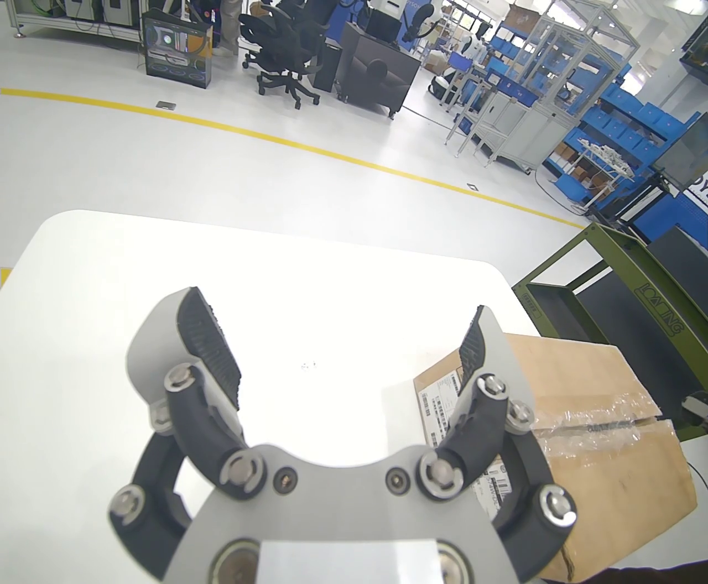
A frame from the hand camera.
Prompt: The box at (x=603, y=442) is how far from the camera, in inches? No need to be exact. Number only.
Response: 11

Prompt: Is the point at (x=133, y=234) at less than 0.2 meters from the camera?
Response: No.

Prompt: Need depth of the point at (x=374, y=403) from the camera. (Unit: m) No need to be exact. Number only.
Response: 0.40

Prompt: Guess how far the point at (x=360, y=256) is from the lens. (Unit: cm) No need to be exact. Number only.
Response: 59

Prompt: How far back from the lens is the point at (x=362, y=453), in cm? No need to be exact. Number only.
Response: 35

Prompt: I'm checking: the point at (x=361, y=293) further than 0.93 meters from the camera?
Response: No.

